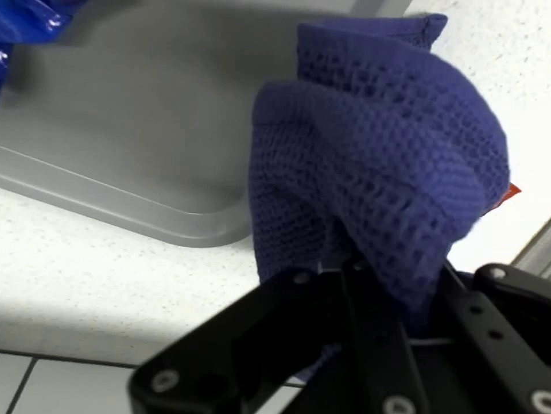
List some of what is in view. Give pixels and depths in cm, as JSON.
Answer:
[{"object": "dark purple-blue cloth", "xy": [370, 155], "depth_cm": 11.4}]

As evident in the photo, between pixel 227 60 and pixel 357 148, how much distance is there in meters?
0.144

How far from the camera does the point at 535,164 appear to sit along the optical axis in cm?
27.8

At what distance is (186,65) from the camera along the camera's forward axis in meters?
0.236

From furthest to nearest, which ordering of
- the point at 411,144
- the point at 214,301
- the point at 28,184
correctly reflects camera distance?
the point at 214,301 → the point at 28,184 → the point at 411,144

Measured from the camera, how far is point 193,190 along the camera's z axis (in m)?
0.293

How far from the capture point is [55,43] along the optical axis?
9.07 inches

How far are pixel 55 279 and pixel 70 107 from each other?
0.560 feet

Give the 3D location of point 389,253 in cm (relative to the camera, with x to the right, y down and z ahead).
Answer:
(3.1, 1.3, 11.1)

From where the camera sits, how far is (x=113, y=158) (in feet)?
0.913

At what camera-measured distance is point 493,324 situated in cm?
9.0

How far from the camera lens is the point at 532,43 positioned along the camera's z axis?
0.227 meters

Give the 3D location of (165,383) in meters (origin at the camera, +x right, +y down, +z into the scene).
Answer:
(-0.022, 0.035, 0.085)

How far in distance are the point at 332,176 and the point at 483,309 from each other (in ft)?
0.173

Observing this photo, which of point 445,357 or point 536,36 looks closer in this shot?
point 445,357

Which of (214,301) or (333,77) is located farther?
(214,301)

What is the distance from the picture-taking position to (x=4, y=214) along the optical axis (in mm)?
313

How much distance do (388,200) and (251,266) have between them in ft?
0.806
